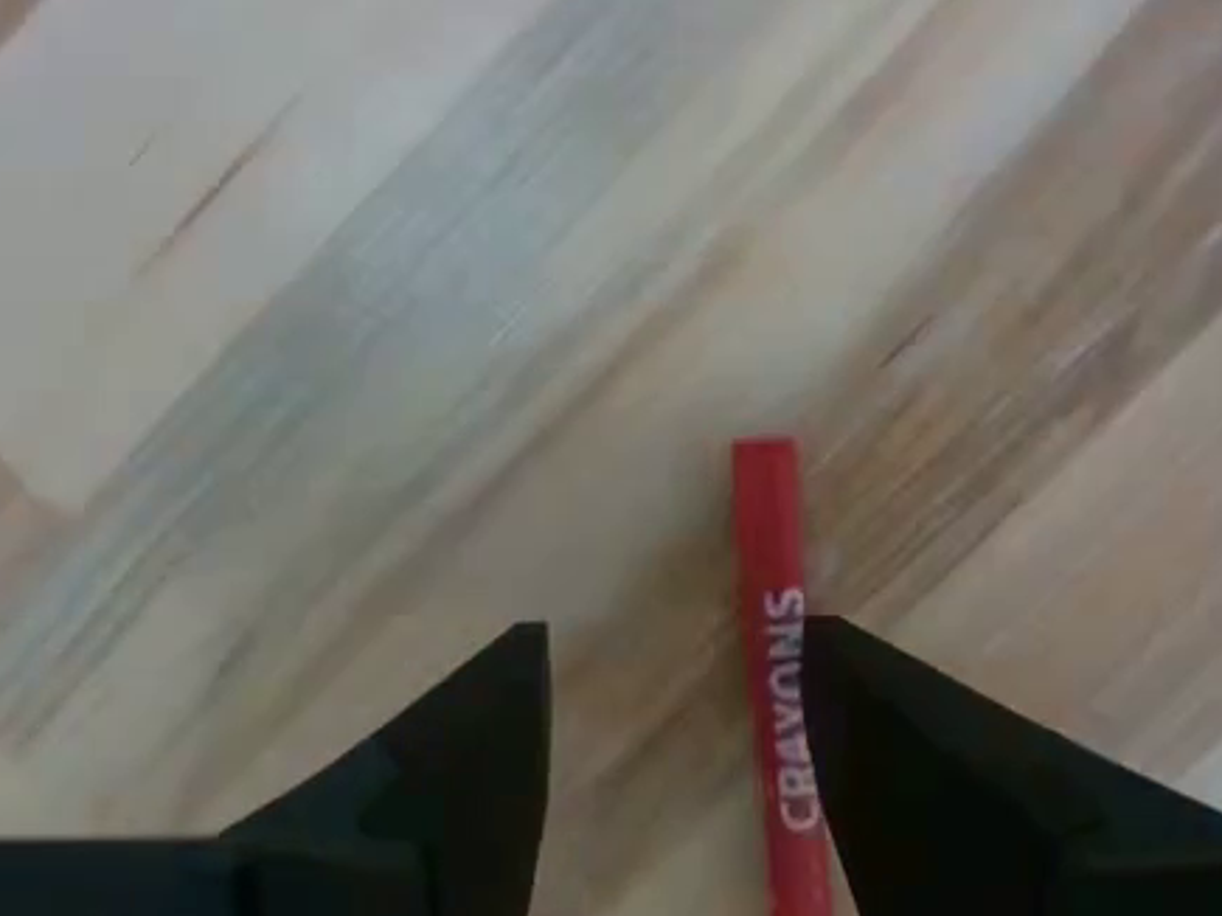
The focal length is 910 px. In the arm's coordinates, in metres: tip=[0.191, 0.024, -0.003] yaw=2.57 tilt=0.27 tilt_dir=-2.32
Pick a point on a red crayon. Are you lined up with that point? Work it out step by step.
Red crayon: pixel (773, 687)
Where the gripper would land: (661, 639)
Error right in the picture ≈ 0.014 m
Error up in the picture ≈ -0.004 m
Picture right, in the arm's axes = (cos(yaw), sin(yaw)) = (cos(2.57), sin(2.57)) = (-0.841, 0.541)
Picture up, in the arm's axes = (-sin(yaw), cos(yaw)) = (-0.541, -0.841)
Move = error right × picture right + error up × picture up = 0.014 × (-0.841, 0.541) + (-0.004) × (-0.541, -0.841) = (-0.010, 0.011) m
Goal = tip + move = (0.191, 0.024) + (-0.010, 0.011) = (0.181, 0.035) m
Distance to move = √((-0.010)² + 0.011²) = 0.015 m
Lined up (within 0.02 m)? 0.015 < 0.02, so yes
